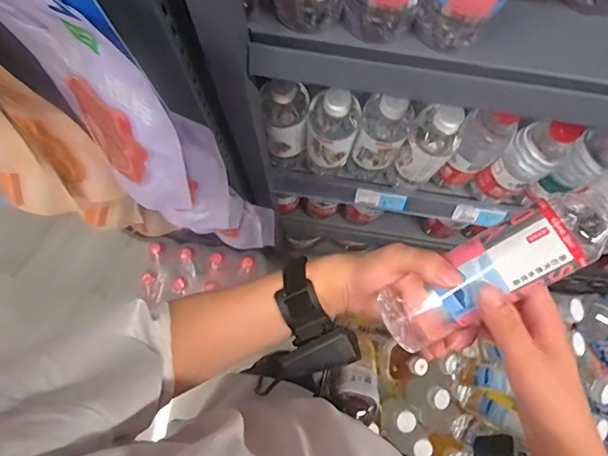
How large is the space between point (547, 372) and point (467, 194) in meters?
0.428

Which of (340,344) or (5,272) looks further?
(5,272)

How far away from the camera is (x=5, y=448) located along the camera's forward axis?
0.738ft

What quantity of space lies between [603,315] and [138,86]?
0.833m

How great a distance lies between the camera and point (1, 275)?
1615 mm

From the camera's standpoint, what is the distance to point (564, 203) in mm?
346

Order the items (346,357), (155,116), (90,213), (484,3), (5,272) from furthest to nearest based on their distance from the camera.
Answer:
(5,272), (90,213), (346,357), (155,116), (484,3)

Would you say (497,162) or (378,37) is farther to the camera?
(497,162)

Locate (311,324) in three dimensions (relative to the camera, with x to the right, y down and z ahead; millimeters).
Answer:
(7, 88, 436)

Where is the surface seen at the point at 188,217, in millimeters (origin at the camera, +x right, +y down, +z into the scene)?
(-142, -13, 588)

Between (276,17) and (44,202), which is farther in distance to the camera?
(44,202)

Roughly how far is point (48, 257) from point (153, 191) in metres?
1.354

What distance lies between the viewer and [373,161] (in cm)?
64.7

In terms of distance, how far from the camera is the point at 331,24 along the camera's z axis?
0.390 m

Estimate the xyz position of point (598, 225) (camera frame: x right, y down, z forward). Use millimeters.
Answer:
(207, -2, 337)

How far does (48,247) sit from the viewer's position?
160.8 centimetres

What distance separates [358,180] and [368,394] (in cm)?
37.4

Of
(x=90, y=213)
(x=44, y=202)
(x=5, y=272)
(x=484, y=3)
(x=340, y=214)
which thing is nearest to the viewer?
(x=484, y=3)

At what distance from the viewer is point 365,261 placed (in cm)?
40.2

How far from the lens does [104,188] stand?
23.75 inches

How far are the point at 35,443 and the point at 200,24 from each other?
0.941 feet

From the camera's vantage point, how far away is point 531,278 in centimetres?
34.0

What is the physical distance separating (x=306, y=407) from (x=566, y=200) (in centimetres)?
28.9
